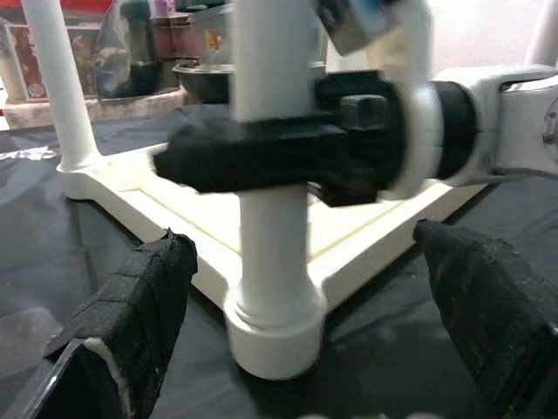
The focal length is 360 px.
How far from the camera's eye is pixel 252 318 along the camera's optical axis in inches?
6.71

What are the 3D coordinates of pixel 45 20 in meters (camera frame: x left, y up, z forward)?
(0.212, 0.169, 0.317)

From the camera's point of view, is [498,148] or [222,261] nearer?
[498,148]

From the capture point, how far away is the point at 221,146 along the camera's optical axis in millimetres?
120

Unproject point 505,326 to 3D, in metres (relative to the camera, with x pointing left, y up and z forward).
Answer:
(-0.043, -0.022, 0.068)

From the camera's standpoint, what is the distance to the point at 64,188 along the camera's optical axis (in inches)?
14.66

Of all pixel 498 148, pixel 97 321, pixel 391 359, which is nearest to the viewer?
pixel 97 321

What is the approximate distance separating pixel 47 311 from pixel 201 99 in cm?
69.3

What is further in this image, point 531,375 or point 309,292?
point 309,292

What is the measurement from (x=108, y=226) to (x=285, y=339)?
0.765 feet

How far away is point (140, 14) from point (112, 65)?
14.8 centimetres

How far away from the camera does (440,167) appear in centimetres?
16.2

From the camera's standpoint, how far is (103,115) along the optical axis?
2.896 ft

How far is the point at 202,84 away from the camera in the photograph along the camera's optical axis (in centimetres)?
80.7

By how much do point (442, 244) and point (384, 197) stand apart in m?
0.07

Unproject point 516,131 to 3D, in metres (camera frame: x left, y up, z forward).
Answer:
(-0.105, 0.035, 0.157)

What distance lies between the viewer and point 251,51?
125mm

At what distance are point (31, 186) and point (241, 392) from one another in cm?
37.3

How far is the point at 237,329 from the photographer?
6.82 inches

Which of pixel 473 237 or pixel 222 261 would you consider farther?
pixel 222 261

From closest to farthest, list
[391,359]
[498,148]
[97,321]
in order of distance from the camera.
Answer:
[97,321]
[498,148]
[391,359]

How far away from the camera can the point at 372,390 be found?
18.1cm
